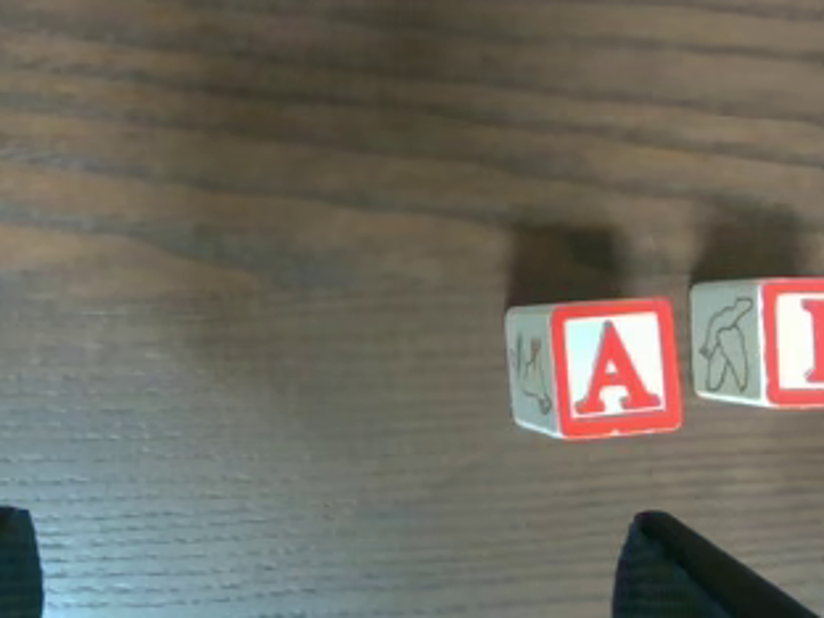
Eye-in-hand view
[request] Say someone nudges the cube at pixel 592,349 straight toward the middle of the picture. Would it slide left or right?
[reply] left
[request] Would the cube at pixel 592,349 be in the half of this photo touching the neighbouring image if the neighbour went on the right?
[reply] yes
